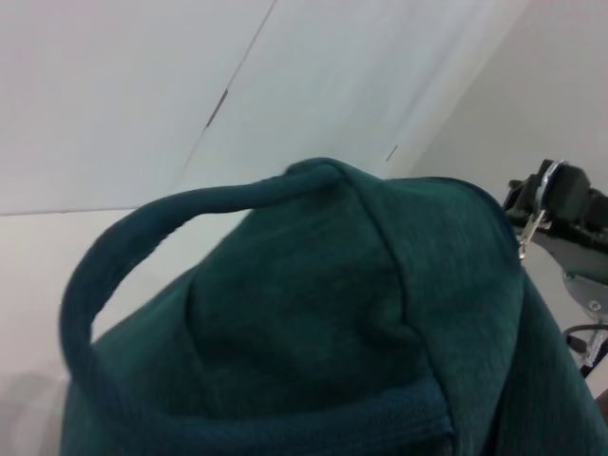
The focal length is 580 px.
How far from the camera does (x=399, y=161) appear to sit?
1.32m

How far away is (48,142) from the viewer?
1.410 feet

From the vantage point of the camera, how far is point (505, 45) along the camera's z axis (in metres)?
1.40

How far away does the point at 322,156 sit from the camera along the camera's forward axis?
88.9cm

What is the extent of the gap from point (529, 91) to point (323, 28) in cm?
93.6

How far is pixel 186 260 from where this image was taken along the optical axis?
0.56m

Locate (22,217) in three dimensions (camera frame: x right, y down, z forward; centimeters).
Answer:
(-21.7, -1.1, 45.9)

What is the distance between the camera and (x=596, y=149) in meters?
1.38

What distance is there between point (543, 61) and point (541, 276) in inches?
20.50

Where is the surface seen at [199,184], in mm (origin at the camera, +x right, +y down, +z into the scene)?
(-111, -52, 648)

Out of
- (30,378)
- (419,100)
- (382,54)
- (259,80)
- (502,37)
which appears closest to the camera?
(30,378)

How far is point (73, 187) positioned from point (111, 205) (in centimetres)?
6.5

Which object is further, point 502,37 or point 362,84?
point 502,37

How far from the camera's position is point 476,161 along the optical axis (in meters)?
1.46

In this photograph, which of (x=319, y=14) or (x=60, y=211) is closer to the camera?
(x=60, y=211)

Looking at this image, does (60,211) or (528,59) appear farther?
(528,59)

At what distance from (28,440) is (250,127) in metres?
0.43

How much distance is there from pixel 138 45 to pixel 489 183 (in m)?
1.18

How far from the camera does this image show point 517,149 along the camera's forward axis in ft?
4.67

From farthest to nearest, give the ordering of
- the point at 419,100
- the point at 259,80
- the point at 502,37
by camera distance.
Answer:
the point at 502,37 → the point at 419,100 → the point at 259,80

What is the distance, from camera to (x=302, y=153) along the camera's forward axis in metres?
0.82

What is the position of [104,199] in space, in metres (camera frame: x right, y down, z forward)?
(-0.176, -0.029, 0.530)

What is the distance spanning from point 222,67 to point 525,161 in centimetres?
108.6
